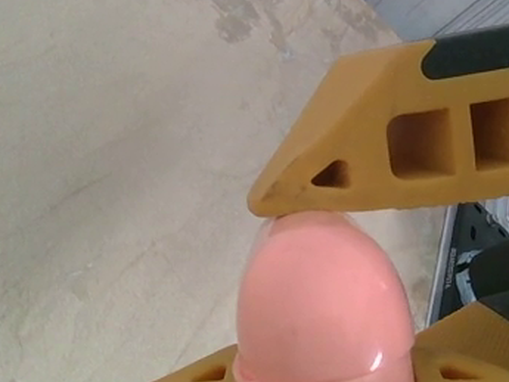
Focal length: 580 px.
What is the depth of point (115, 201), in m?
0.293
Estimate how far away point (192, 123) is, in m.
0.356
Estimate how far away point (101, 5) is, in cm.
35.0
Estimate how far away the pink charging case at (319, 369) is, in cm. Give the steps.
Actual span ~ 2.0 cm
Endpoints: (233, 376), (411, 362)
Apparent span = sqrt((411 - 233)**2 + (376 - 362)**2) = 179 px
Depth = focal length * actual span / apparent span = 580 * 2.0 / 179 = 6.5 cm
